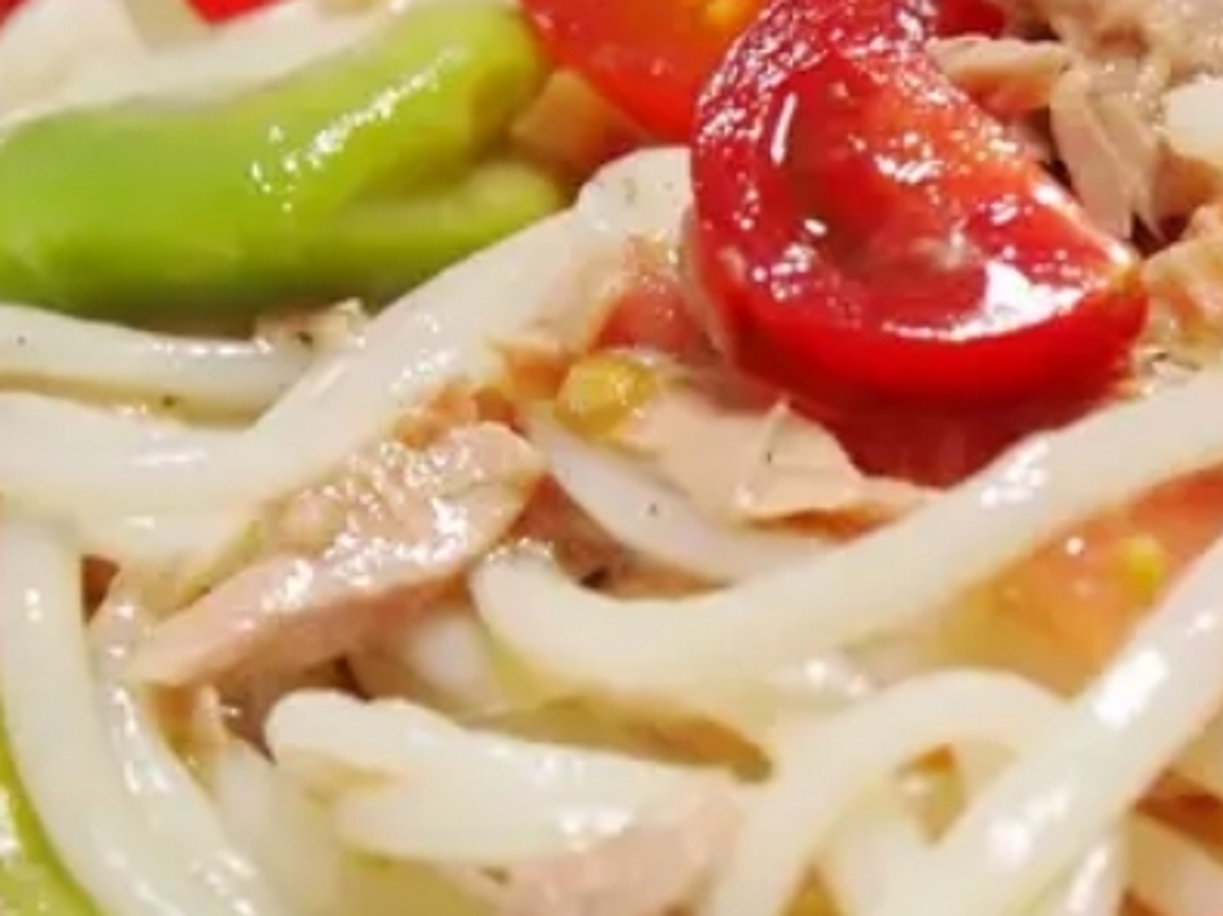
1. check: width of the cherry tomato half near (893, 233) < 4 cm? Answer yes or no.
yes
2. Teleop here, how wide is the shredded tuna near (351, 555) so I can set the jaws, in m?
about 0.007 m
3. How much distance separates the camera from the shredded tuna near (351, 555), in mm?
about 220 mm
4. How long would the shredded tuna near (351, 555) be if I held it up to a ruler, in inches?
about 0.8 in
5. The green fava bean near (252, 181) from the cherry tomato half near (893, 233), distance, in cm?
about 3.7 cm
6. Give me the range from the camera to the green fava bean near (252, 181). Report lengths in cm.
about 24.0 cm
